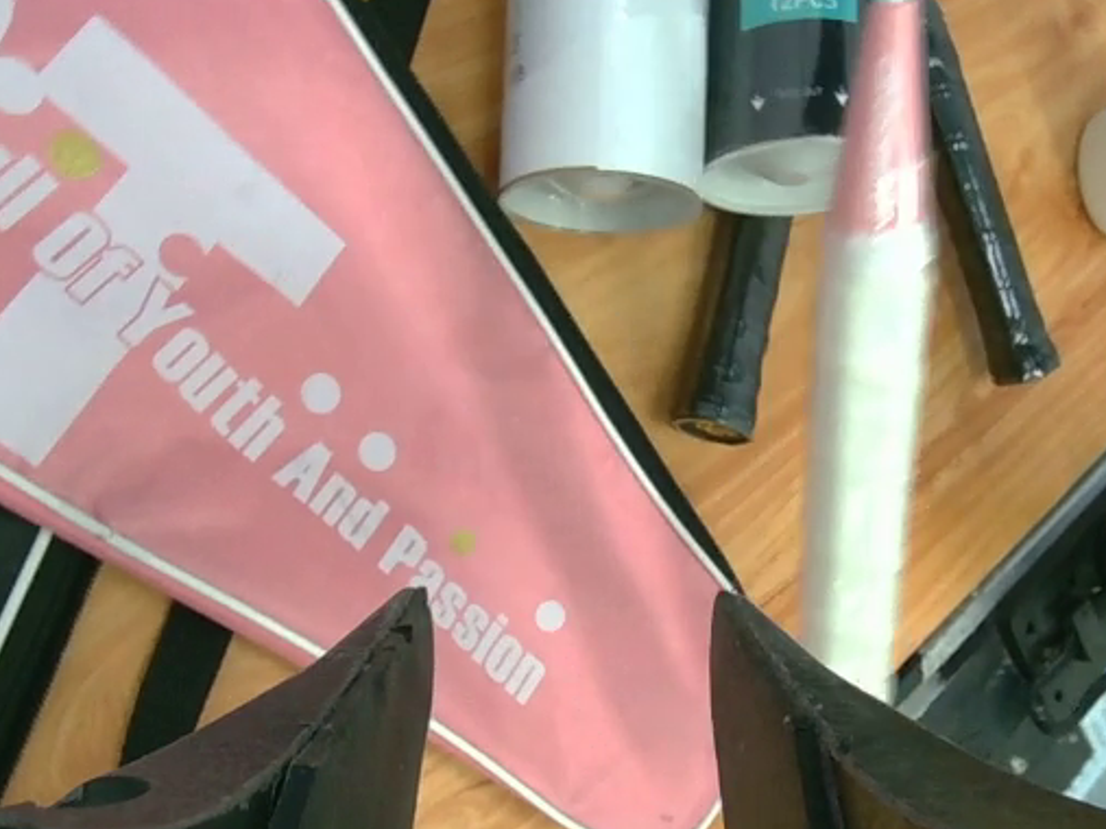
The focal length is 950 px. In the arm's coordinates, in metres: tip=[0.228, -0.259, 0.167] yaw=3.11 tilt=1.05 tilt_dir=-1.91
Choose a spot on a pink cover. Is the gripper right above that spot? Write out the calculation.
Pink cover: at (51, 201)
Where the gripper would land: (342, 591)
Gap right in the picture ≈ -0.079 m
Gap up in the picture ≈ 0.097 m
Picture right, in the arm's axes = (cos(yaw), sin(yaw)) = (cos(3.11), sin(3.11)) = (-1.000, 0.032)
Picture up, in the arm's axes = (-sin(yaw), cos(yaw)) = (-0.032, -1.000)
Move = gap right * picture right + gap up * picture up = -0.079 * (-1.000, 0.032) + 0.097 * (-0.032, -1.000) = (0.076, -0.100) m
Goal = tip + move = (0.228, -0.259) + (0.076, -0.100) = (0.304, -0.359) m
Length of the move = sqrt(0.076^2 + (-0.100)^2) = 0.126 m
Lined up (within 0.02 m)? 0.126 >= 0.02, so no
